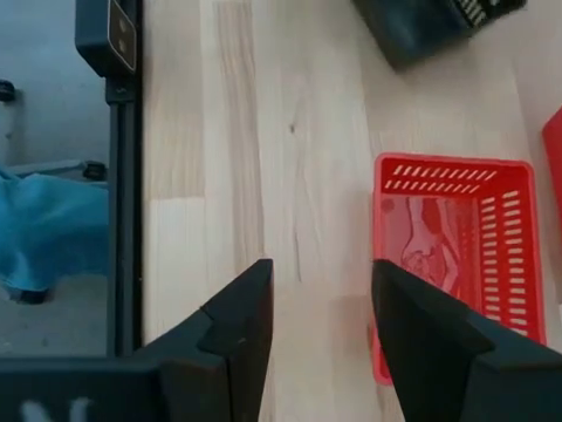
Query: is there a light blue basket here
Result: No.
